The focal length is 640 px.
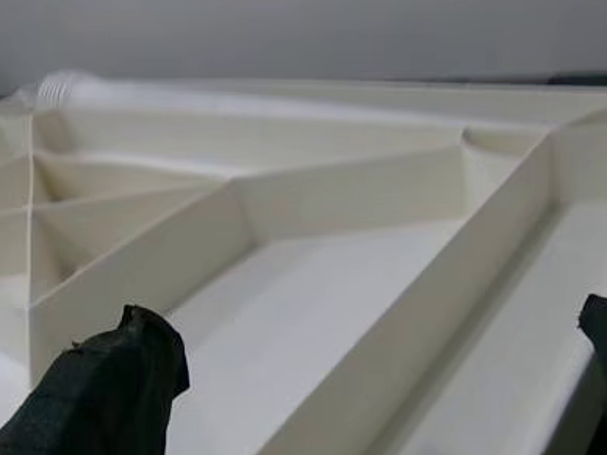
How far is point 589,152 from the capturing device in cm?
26.2

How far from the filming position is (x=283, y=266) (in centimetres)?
28.5

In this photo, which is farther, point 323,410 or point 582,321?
point 323,410

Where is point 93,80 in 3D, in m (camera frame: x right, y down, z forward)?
(-0.149, -0.104, 0.476)

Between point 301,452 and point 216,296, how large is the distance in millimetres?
129

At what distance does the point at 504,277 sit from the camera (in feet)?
0.76

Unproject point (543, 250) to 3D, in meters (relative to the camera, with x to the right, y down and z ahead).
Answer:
(0.093, 0.009, 0.242)

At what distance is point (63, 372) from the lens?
78 millimetres

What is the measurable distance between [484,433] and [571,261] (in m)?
0.09

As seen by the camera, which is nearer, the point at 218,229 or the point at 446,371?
the point at 446,371

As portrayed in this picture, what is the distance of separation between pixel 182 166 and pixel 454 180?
20.5 cm

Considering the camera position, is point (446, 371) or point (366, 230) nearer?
point (446, 371)

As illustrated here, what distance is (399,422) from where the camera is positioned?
0.18m

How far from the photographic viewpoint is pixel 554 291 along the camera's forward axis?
21.8 cm

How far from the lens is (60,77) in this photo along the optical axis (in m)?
0.49

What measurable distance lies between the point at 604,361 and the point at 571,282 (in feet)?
0.45

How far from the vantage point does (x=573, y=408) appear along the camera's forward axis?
150mm

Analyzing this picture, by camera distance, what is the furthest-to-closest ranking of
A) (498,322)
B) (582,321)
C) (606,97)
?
(606,97) > (498,322) > (582,321)

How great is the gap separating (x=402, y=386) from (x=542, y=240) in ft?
0.32

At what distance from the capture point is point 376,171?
0.29m

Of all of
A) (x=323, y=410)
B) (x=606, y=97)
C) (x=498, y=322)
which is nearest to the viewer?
(x=323, y=410)

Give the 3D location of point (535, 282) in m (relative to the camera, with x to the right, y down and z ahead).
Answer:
(0.084, 0.020, 0.226)

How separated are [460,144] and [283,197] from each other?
8.4 cm
